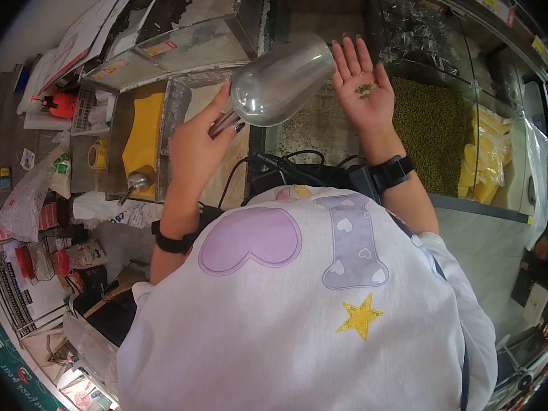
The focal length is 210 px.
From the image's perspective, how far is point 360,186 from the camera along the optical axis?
0.269m

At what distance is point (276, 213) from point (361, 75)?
0.247 metres

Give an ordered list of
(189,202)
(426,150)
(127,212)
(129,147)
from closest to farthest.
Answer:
(189,202)
(426,150)
(129,147)
(127,212)

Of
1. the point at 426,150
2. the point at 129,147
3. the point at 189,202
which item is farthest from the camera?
the point at 129,147

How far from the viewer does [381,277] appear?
5.27 inches

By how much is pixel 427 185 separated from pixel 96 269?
2692mm

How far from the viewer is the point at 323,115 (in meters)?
0.596

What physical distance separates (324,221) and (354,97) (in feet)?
0.686

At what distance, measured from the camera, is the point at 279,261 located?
0.149 m

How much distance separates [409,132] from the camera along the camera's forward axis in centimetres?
46.4

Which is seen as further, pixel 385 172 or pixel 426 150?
pixel 426 150

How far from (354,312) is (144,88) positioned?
2.952ft

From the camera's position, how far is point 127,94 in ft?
2.033

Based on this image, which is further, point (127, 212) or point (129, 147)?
point (127, 212)

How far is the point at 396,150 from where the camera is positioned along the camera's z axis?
251 millimetres

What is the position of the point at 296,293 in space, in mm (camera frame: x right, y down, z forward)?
(16, 61, 138)

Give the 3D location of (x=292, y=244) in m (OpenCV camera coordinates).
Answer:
(0.014, 0.029, 0.155)

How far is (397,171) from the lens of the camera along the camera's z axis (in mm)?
248

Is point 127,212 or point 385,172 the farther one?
point 127,212

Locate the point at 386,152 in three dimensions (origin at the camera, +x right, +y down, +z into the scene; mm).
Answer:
(154, -73, 254)

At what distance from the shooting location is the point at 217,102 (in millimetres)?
217

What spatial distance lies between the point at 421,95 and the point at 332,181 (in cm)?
44.4

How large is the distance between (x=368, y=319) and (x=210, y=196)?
60.5cm
